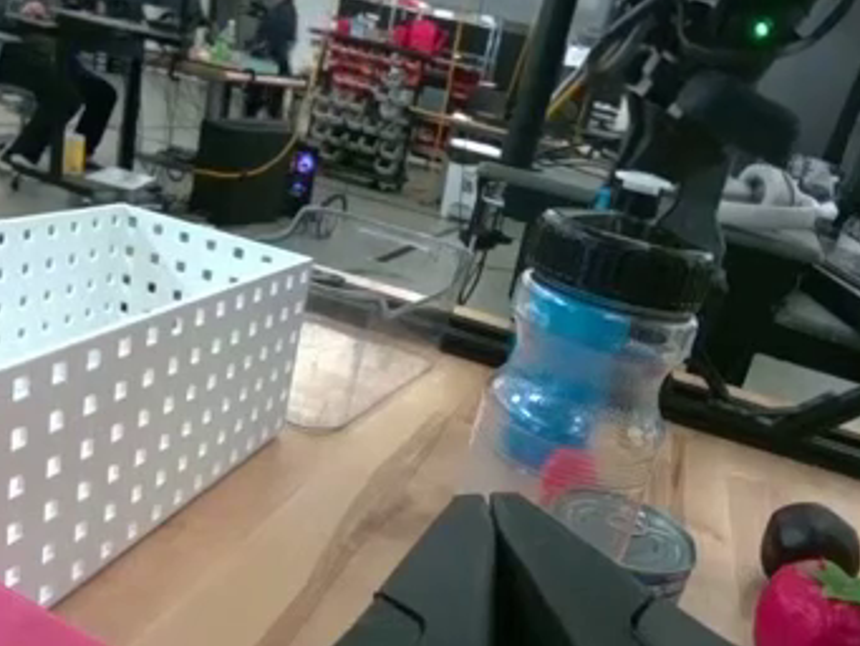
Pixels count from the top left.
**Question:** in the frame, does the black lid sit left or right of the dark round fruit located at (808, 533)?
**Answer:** Left.

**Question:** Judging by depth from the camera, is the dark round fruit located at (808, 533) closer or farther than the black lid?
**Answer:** Farther.

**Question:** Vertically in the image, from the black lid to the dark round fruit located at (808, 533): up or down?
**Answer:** Down.

